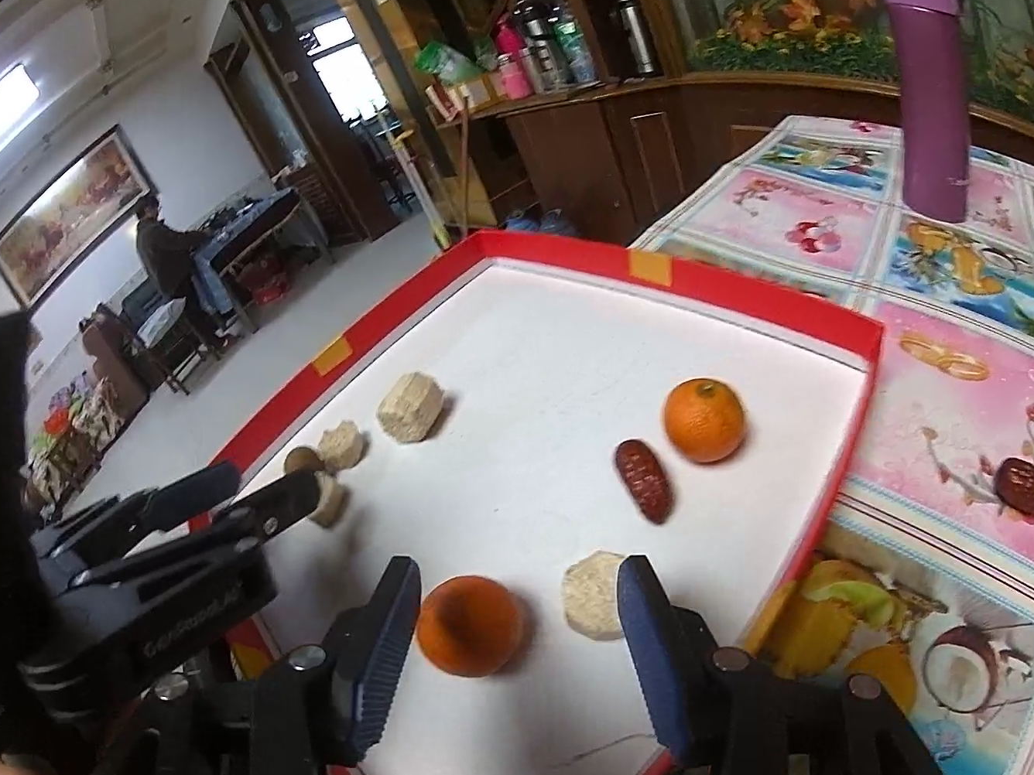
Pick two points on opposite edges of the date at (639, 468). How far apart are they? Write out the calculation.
Actual size: about 3.2 cm
Edge pixels: (626, 441), (665, 520)
Size in pixels = sqrt((665 - 626)^2 + (520 - 441)^2) = 88 px
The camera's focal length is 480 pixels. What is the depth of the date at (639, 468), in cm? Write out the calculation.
Depth = focal length * actual size / size in pixels = 480 * 3.2 / 88 = 17.5 cm
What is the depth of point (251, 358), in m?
2.702
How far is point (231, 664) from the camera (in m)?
0.191
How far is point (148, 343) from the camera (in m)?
2.544
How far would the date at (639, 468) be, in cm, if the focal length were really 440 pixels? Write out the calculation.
Depth = focal length * actual size / size in pixels = 440 * 3.2 / 88 = 16.0 cm
